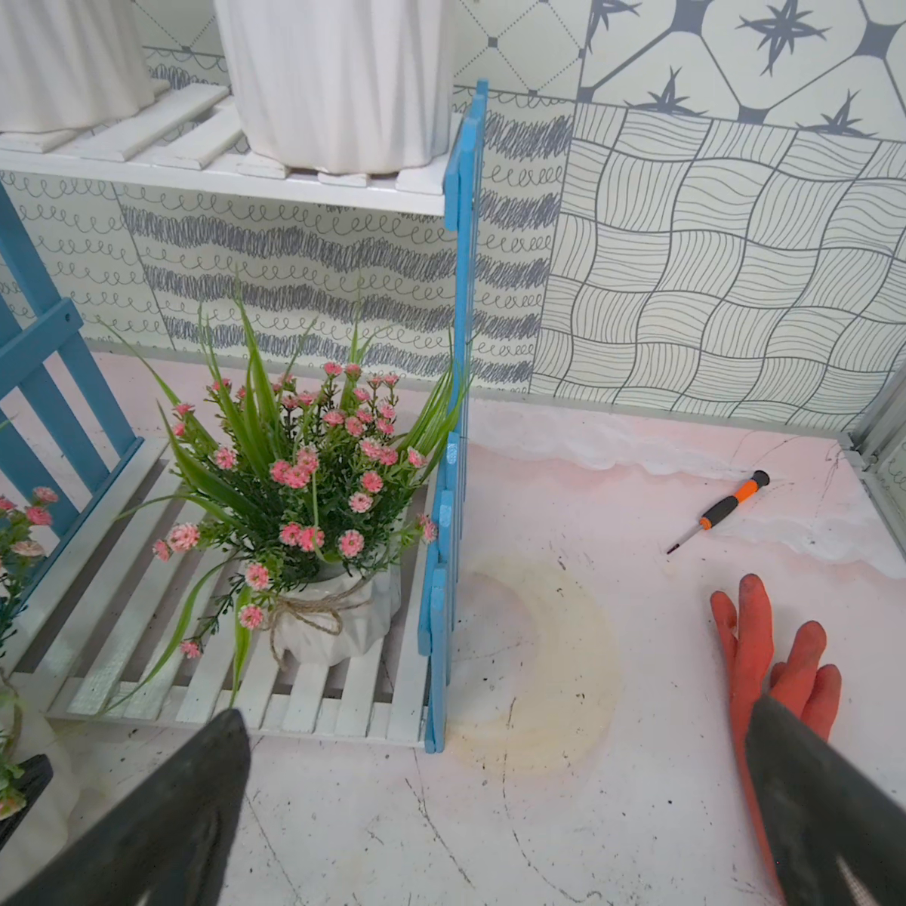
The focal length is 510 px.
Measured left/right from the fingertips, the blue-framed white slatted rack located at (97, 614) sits 261mm to the left.
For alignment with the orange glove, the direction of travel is right.
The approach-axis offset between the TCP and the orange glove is 169mm.
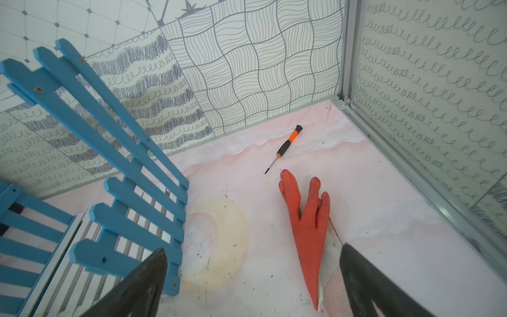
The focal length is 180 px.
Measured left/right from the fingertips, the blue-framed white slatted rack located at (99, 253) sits 154mm to the left.
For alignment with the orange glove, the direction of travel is right.
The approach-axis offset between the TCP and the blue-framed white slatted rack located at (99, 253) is 55mm.
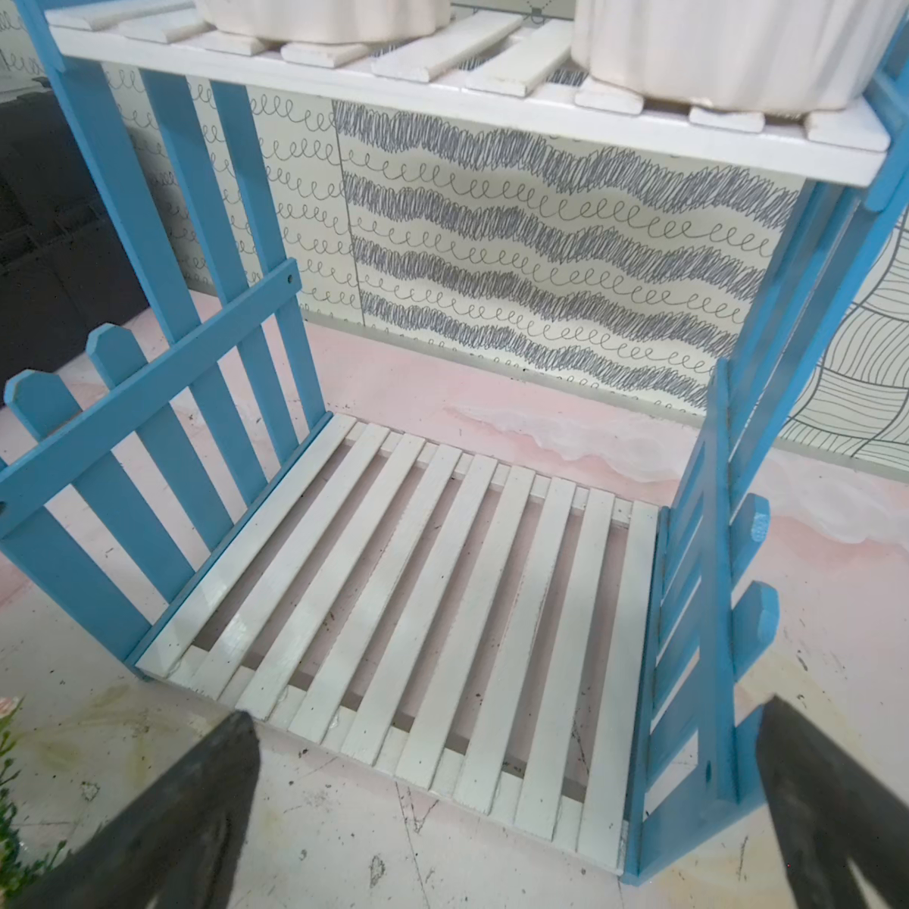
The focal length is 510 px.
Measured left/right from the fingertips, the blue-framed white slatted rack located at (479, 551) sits 16mm to the left.
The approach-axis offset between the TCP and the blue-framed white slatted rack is 222mm.
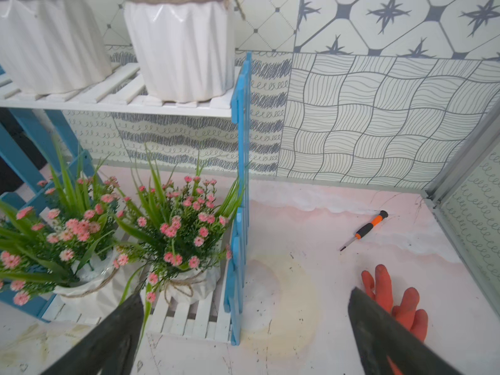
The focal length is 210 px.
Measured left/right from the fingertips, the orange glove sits 234mm to the right.
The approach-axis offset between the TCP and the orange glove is 121mm.
